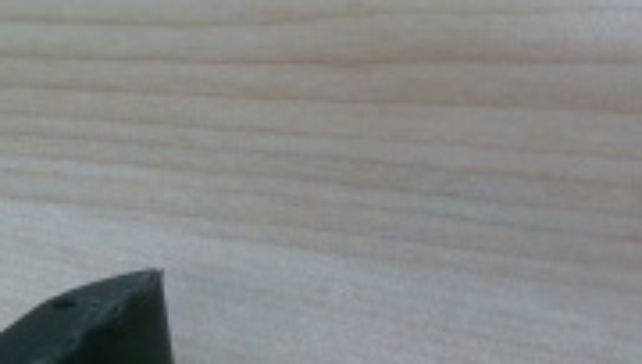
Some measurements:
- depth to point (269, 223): 11.4 centimetres
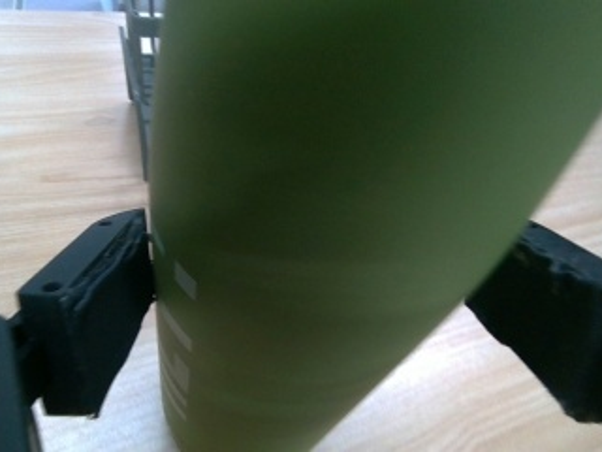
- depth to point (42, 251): 21.4 centimetres
